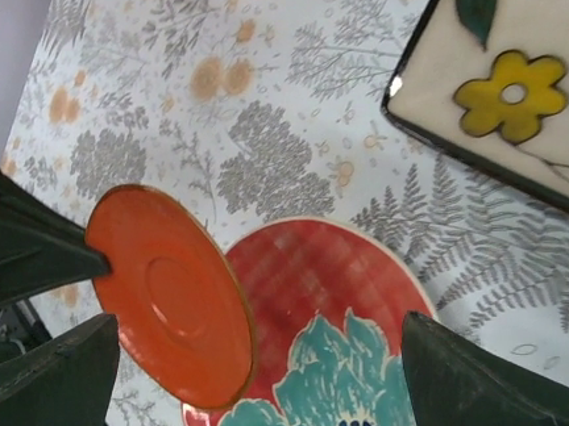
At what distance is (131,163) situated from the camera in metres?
0.521

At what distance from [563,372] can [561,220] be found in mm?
76

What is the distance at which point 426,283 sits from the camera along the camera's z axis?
304 millimetres

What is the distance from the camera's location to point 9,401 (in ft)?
0.269

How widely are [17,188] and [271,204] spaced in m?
0.175

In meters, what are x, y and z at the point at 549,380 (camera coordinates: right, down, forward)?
(0.049, 0.031, 0.094)

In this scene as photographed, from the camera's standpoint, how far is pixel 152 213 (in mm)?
238

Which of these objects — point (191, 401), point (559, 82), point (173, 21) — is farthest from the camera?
point (173, 21)

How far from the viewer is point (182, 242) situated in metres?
0.233

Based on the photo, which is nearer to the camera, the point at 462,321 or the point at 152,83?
the point at 462,321

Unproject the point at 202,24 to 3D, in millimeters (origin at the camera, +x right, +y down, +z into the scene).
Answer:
(-75, -169, 478)

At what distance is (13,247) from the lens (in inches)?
10.52

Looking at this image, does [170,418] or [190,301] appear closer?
[190,301]

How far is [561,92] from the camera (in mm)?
237

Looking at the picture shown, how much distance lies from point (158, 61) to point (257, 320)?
290 millimetres

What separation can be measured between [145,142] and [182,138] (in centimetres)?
5.7

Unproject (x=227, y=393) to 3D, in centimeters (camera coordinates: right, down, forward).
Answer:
(-2.8, 8.7, 24.2)

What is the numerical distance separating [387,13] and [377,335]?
20.9 centimetres

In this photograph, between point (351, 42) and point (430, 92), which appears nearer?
point (430, 92)

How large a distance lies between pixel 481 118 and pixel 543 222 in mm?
65

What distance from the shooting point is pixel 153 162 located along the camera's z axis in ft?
1.627

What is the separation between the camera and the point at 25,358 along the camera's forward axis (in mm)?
102

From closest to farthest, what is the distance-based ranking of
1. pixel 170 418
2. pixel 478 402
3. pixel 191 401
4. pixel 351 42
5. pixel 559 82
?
pixel 478 402 < pixel 559 82 < pixel 191 401 < pixel 351 42 < pixel 170 418
